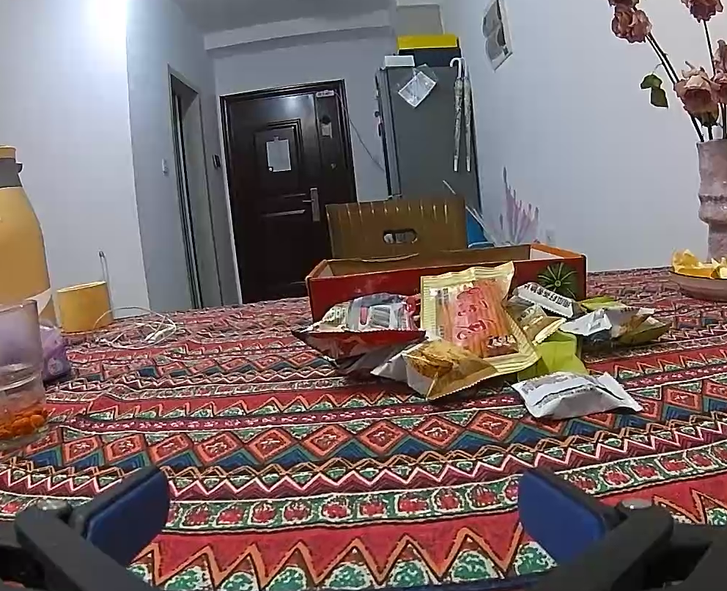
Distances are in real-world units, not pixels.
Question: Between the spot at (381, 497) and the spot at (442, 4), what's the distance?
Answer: approx 4.01 m

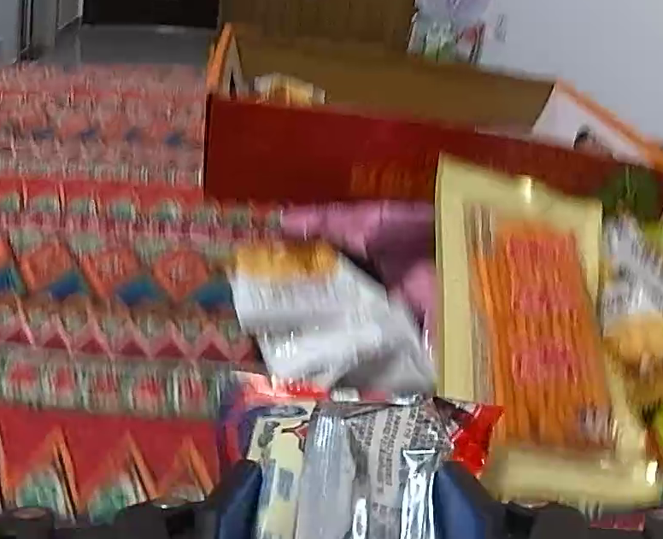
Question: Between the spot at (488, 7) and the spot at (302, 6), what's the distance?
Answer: approx 1.08 m

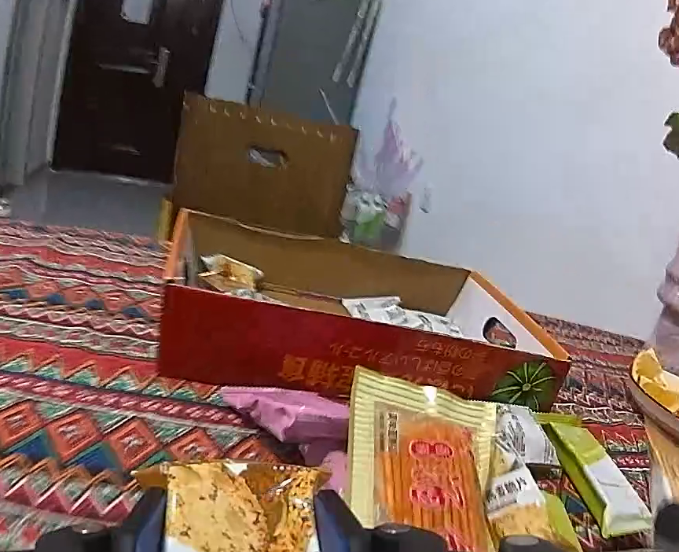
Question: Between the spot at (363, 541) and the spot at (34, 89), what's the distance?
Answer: approx 4.35 m

